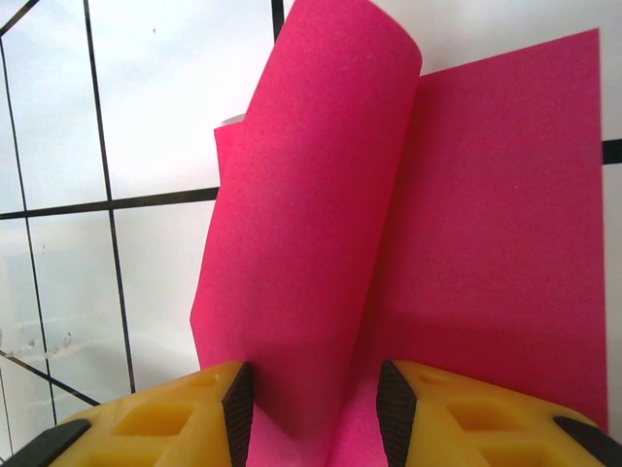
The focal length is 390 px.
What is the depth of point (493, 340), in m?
0.077
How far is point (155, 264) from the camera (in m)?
0.147
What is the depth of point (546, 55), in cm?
6.7
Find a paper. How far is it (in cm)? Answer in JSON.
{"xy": [480, 284], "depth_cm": 7.8}
